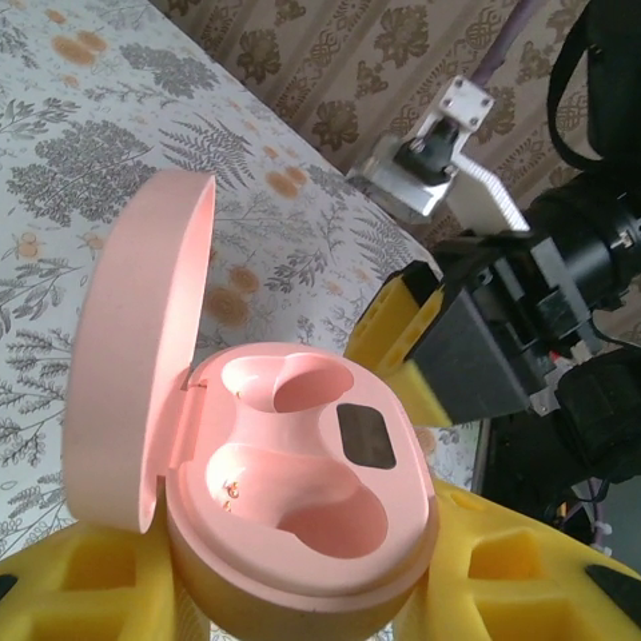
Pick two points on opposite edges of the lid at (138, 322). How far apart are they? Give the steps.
Actual size: about 4.7 cm
Edge pixels: (99, 522), (169, 171)
Size in the image = sqrt((169 - 99)^2 + (522 - 171)^2) = 358 px
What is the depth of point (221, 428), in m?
0.079
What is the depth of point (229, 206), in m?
0.486
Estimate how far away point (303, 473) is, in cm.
7.7
